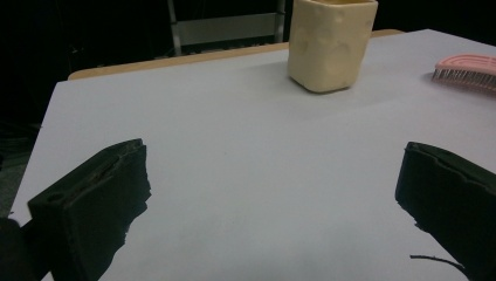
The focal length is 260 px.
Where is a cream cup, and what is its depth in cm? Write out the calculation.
Pixel: (330, 45)
Edges: (289, 46), (365, 46)
Size in pixels = 365 - 289 = 76 px
Physical size ≈ 9.7 cm
Depth = focal length · physical size / size in pixels = 260 · 9.7 / 76 = 33.2 cm
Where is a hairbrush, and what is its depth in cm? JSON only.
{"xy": [468, 70], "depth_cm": 35.5}
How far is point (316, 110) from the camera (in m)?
0.314
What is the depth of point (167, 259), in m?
0.166
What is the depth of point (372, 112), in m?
0.312
